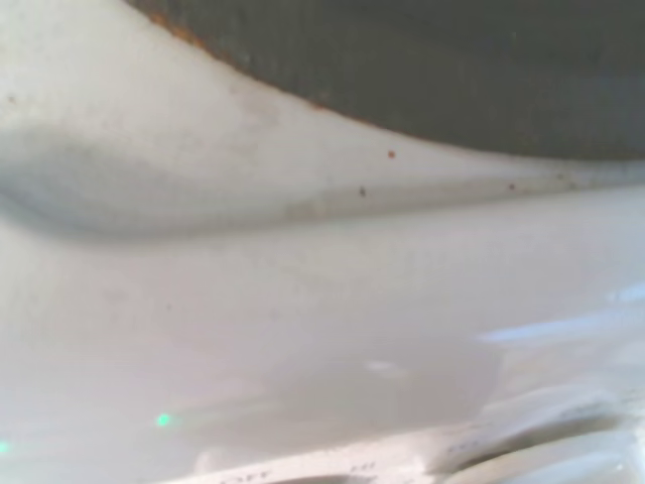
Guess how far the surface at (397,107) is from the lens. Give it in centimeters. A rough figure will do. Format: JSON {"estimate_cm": 10}
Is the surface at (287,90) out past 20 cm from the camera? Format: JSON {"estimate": false}
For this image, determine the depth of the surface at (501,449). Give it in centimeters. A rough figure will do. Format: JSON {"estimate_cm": 13}
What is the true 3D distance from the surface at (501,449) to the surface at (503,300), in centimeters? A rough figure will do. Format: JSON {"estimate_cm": 6}
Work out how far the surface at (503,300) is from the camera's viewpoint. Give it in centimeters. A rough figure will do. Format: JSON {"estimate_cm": 9}
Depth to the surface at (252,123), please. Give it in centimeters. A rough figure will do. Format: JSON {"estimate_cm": 9}
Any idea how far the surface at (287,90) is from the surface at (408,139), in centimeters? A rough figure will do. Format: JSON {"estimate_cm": 2}
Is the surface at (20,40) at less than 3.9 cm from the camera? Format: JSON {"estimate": false}
